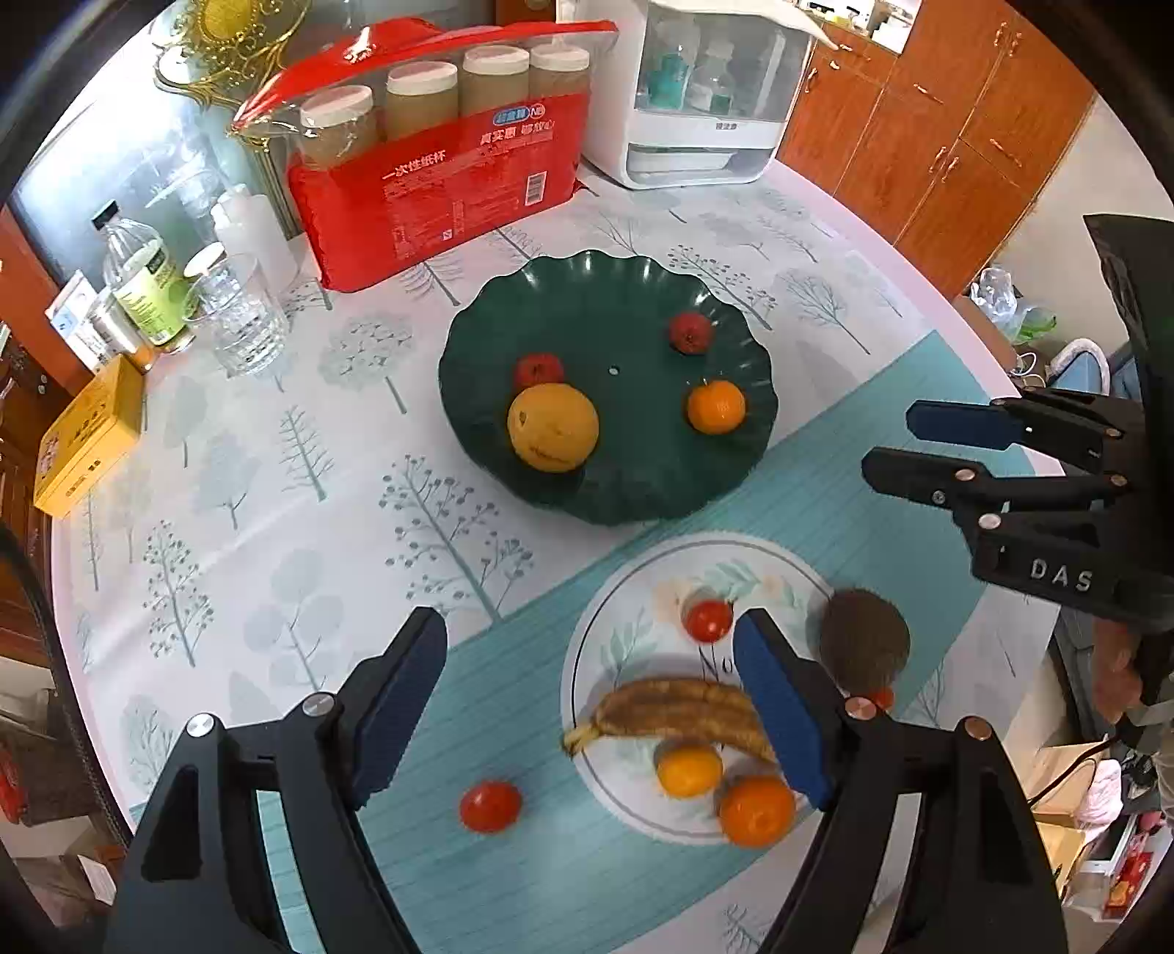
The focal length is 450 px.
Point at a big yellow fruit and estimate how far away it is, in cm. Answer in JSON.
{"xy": [552, 428], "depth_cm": 25.0}
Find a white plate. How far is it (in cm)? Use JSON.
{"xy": [588, 705], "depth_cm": 24.3}
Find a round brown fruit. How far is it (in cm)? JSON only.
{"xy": [864, 639], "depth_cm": 21.5}
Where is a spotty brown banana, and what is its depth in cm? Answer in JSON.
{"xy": [676, 716], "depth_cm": 21.4}
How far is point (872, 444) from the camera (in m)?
0.330
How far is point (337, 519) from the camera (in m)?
0.271
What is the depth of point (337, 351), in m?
0.324
